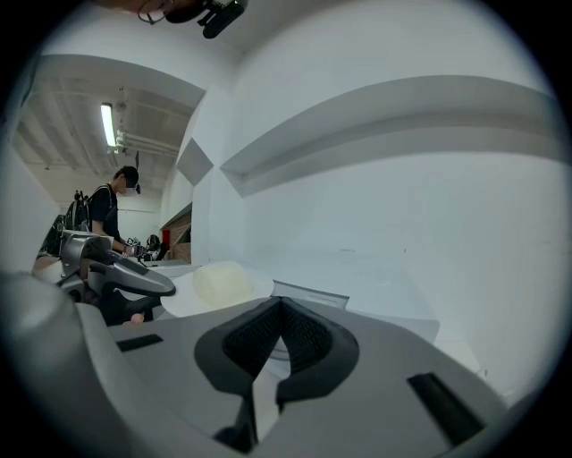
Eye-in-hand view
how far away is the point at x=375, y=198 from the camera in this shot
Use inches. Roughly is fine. 14
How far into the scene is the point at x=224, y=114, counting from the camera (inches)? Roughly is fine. 27
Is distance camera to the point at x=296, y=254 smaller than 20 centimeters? nope
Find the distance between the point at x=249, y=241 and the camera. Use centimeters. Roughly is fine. 72
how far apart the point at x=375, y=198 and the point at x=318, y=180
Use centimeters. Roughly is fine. 21
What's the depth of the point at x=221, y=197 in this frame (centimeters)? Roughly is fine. 69
